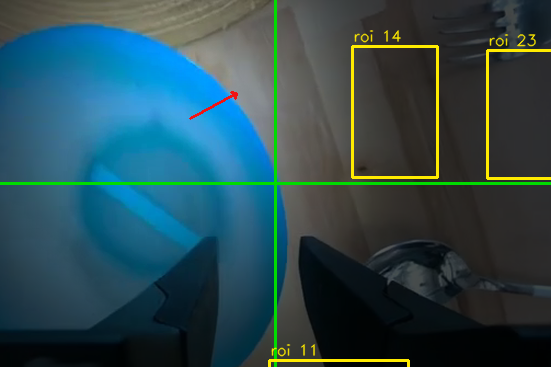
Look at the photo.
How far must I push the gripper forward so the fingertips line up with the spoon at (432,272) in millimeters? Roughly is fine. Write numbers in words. Sixty-two millimetres.
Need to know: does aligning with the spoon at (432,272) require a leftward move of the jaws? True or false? False.
